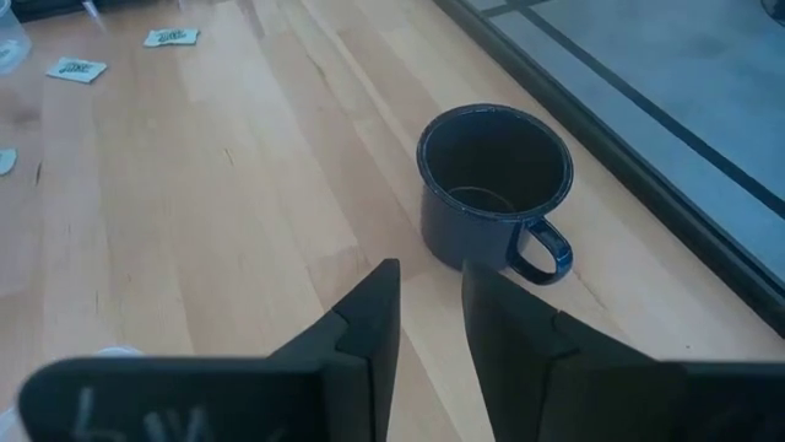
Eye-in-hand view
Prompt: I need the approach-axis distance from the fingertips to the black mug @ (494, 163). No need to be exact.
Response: 9 inches

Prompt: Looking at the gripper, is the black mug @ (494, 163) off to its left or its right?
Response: right

